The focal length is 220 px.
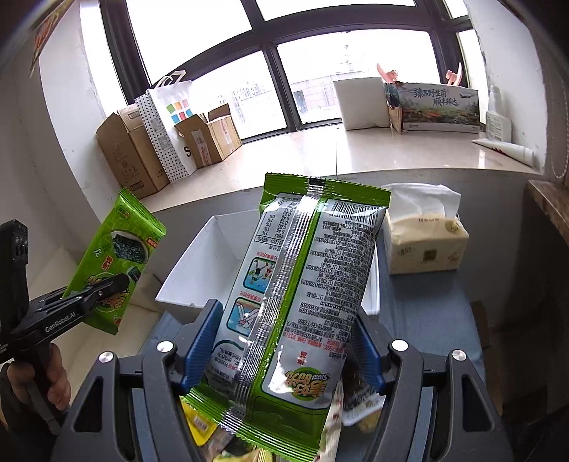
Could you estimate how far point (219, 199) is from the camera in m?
0.481

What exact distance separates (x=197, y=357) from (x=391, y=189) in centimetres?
32.6

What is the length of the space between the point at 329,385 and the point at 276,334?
0.108ft

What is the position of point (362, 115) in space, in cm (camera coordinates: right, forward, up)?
(26.6, 58.2, 42.5)

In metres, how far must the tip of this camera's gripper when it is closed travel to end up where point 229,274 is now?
0.340

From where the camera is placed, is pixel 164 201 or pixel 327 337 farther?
pixel 164 201

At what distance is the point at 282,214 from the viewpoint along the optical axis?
0.119 metres

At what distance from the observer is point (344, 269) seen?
0.095 meters

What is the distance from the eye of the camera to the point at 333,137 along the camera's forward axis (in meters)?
0.609

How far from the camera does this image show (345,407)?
185 millimetres

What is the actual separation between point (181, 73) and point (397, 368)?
0.991 m

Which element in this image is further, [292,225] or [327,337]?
[292,225]

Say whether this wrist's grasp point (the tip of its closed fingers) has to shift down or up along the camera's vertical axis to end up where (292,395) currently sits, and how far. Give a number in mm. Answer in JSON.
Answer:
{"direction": "down", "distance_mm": 26}

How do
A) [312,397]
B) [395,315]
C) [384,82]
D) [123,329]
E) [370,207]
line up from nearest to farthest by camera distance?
[312,397]
[370,207]
[395,315]
[384,82]
[123,329]

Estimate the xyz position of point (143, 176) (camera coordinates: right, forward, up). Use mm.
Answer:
(-543, 711, 278)

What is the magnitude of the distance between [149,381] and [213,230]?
0.380m

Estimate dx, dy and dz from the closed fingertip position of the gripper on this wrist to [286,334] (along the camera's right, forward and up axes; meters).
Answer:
(0.002, -0.041, -0.002)

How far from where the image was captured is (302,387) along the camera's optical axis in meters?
0.078

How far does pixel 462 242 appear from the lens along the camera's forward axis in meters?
0.247

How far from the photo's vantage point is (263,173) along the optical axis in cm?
49.7

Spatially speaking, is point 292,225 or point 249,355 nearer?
point 249,355

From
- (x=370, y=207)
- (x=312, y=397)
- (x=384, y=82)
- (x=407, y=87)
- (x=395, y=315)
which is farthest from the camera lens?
(x=384, y=82)

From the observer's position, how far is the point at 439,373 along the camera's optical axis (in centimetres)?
5.4

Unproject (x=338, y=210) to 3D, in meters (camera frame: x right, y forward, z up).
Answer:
(0.030, 0.110, 0.019)

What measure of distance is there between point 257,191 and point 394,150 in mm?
328

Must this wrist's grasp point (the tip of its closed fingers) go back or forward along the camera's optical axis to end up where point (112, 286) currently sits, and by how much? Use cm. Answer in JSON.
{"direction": "forward", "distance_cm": 3.5}

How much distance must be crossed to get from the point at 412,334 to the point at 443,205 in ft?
0.636
